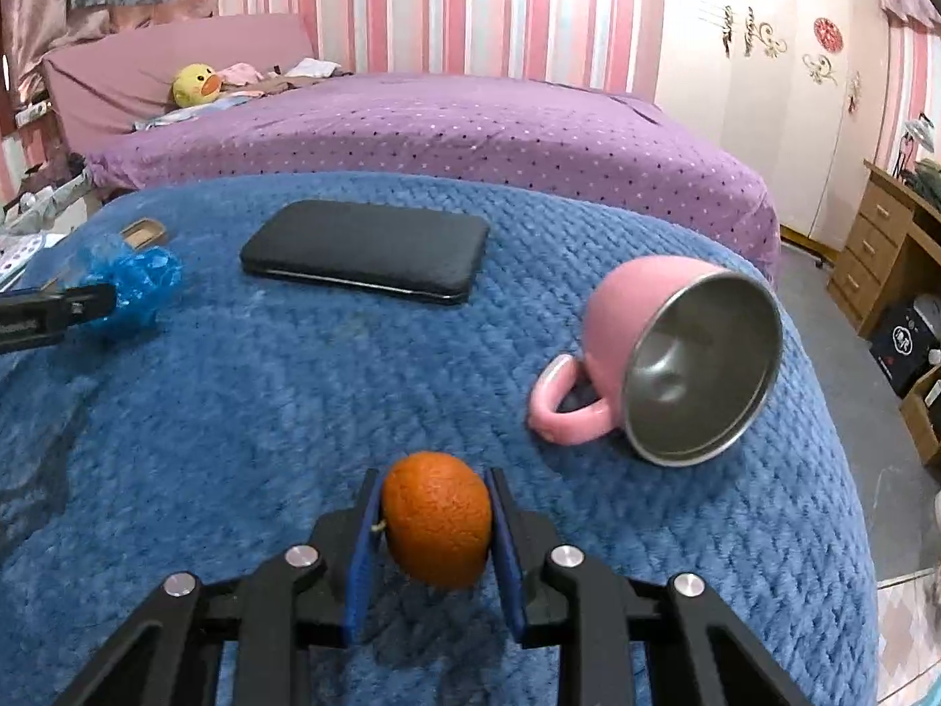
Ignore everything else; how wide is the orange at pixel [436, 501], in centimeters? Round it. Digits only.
3
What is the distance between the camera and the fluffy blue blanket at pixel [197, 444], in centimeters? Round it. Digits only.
16
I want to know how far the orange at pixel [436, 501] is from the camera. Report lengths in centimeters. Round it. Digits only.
9
